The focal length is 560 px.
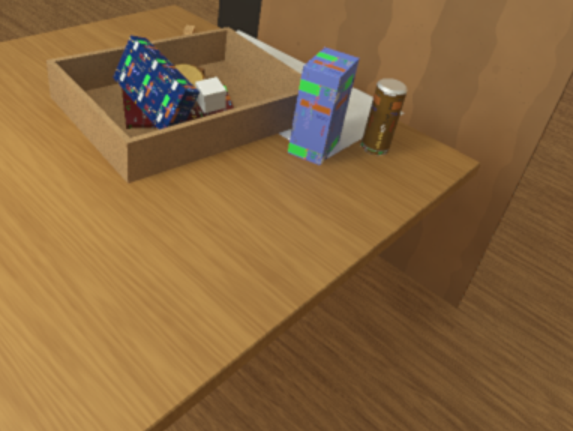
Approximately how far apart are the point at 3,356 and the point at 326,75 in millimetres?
585

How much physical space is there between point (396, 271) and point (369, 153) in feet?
2.796

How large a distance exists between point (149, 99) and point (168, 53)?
0.657 feet

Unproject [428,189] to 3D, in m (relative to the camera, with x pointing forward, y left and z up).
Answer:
(0.967, -0.242, 0.045)

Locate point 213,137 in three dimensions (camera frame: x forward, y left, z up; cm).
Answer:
(92.6, 12.1, 13.1)

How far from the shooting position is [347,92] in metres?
0.948

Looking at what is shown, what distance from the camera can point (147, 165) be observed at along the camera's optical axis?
2.839ft

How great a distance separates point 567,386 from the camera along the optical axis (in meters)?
1.569

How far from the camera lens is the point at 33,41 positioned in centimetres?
117.4

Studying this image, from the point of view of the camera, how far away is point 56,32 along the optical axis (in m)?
1.223

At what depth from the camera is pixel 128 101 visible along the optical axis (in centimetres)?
102.0

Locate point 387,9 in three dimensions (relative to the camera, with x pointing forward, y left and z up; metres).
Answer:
(1.445, -0.267, 0.541)

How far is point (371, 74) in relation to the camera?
5.135ft

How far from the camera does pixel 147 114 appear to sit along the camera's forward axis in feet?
3.182

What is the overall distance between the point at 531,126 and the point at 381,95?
1.859ft

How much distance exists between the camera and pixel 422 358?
156.4cm

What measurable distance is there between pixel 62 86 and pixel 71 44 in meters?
0.297
